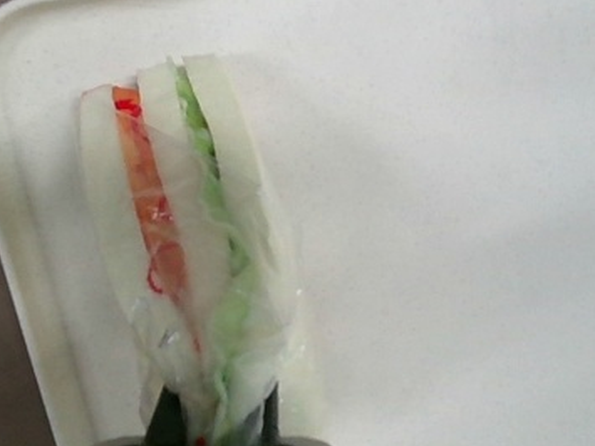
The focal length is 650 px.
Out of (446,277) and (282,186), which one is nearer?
(282,186)

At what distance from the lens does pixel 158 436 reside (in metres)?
0.129

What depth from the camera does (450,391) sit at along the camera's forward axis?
0.894 ft

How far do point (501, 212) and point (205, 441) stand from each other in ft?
0.535

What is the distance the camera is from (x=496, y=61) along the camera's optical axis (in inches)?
9.34

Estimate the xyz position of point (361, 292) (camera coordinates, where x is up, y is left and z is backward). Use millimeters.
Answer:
(-27, -25, -254)

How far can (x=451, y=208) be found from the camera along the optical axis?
251 millimetres

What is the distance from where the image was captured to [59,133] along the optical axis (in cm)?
22.1

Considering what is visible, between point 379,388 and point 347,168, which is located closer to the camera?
point 347,168

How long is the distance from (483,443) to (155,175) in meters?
0.196

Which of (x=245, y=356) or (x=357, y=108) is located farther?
(x=357, y=108)

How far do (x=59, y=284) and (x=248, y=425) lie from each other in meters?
0.128

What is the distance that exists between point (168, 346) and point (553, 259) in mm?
178

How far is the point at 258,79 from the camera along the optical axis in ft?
0.743

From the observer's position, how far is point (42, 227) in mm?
228

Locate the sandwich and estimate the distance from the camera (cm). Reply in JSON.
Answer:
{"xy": [186, 233], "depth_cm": 15.4}

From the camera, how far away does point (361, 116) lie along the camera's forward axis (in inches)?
9.27

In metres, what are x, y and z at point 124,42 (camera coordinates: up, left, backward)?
(0.061, 0.058, -0.217)

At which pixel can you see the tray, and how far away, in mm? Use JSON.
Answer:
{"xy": [565, 203], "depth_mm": 257}
